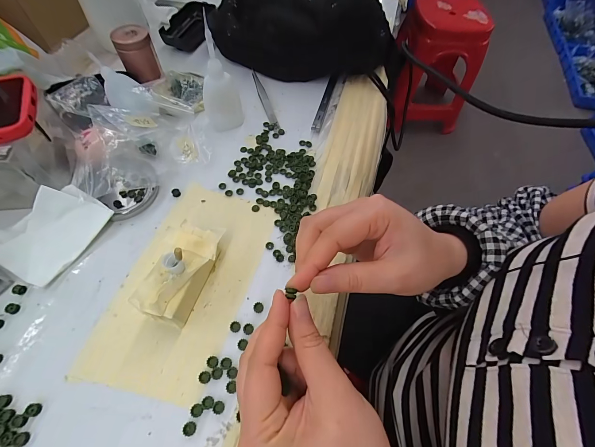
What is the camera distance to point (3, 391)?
221 mm

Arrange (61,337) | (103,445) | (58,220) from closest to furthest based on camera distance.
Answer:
(103,445), (61,337), (58,220)

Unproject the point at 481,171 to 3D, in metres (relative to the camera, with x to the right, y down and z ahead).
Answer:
(0.969, -0.272, 1.526)

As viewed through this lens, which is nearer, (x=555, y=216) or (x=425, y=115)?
(x=555, y=216)

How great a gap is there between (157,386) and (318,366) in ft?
0.474

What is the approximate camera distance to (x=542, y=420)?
5.59 inches

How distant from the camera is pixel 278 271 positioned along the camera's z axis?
280mm

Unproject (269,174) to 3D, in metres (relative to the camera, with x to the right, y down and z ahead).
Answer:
(-0.033, -0.058, 0.338)

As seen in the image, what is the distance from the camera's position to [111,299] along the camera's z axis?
0.851ft

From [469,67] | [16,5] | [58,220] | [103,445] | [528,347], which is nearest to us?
[528,347]

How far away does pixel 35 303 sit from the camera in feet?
0.837

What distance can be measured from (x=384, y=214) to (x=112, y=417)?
0.249 metres

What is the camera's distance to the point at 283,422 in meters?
0.149

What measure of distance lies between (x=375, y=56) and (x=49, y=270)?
46.5 centimetres

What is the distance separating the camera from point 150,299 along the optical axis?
0.224 m

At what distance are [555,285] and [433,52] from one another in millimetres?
1345

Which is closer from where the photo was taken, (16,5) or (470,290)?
(470,290)

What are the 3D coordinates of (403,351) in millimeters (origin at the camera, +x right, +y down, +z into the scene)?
(119, 144, 326)

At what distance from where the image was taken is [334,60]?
1.315 feet

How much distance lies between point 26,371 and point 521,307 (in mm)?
366

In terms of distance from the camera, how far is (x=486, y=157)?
1510mm

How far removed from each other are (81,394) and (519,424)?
29.1 centimetres

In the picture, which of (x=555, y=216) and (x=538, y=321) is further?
(x=555, y=216)
